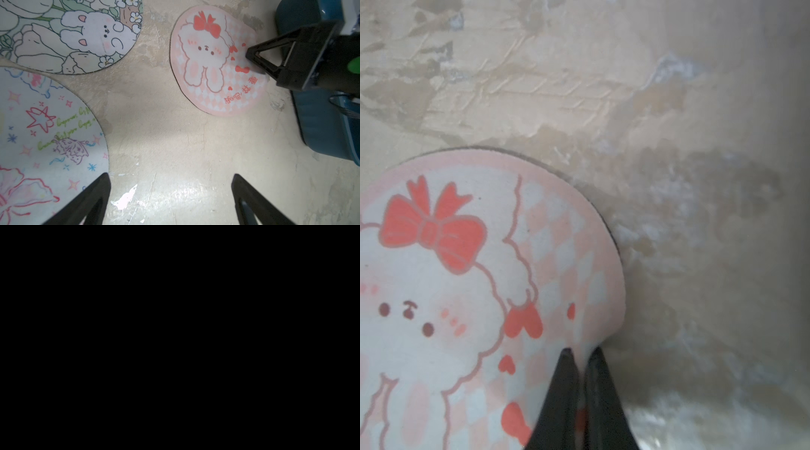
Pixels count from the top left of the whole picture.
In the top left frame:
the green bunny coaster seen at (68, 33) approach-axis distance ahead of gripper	0.094 m
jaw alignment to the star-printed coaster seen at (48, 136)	0.125 m left, 0.009 m up
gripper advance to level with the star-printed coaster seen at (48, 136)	0.038 m
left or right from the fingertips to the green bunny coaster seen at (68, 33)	Left
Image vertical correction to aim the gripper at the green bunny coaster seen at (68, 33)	Up
